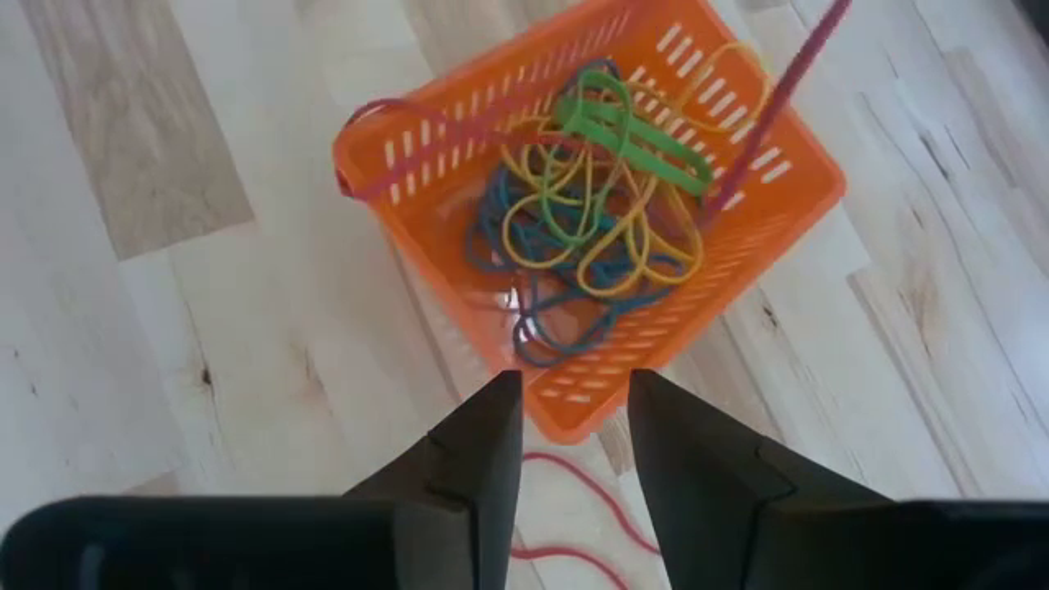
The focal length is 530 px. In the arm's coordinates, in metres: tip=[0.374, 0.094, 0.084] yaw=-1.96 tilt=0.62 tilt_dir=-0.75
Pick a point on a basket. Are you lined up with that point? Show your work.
Basket: at (658, 35)
Spot straight below the gripper: (490, 401)
Offset right in the picture ≈ 0.060 m
Offset up in the picture ≈ 0.148 m
Picture right, in the arm's axes = (cos(yaw), sin(yaw)) = (cos(-1.96), sin(-1.96)) = (-0.379, -0.925)
Picture up, in the arm's axes = (-sin(yaw), cos(yaw)) = (0.925, -0.379)
Move = offset right × picture right + offset up × picture up = 0.060 × (-0.379, -0.925) + 0.148 × (0.925, -0.379) = (0.114, -0.112) m
Target = tip + move = (0.374, 0.094) + (0.114, -0.112) = (0.488, -0.018) m
Distance to move = √(0.114² + (-0.112)²) = 0.160 m
Lined up (within 0.02 m)? 0.160 ≥ 0.02, so no
